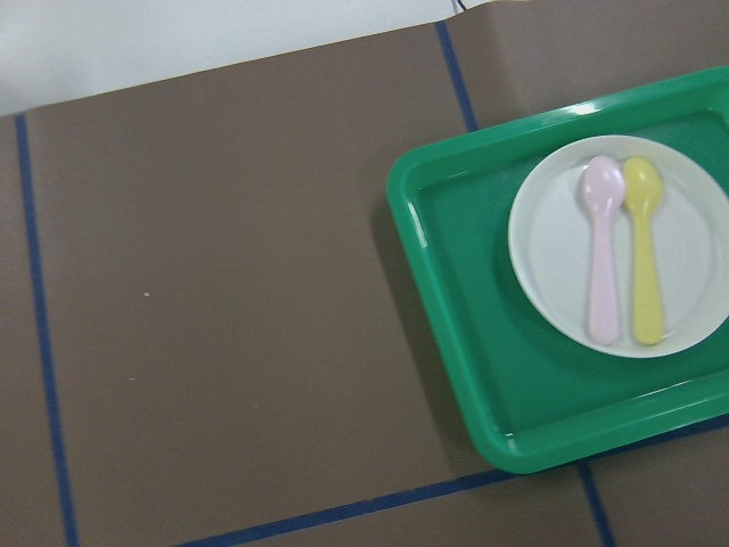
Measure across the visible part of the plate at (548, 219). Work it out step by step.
Real size ≈ 18.2 cm
Opposite edges: (618, 136), (618, 354)
Size in pixels = 354 - 136 = 218 px
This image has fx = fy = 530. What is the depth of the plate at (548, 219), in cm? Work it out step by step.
Distance = focal length · real size / size in pixels = 530 · 18.2 / 218 = 44.2 cm
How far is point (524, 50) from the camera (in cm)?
48.2
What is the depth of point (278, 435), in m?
0.416
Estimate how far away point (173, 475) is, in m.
0.412
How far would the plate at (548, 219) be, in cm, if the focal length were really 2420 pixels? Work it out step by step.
Distance = focal length · real size / size in pixels = 2420 · 18.2 / 218 = 202.0 cm
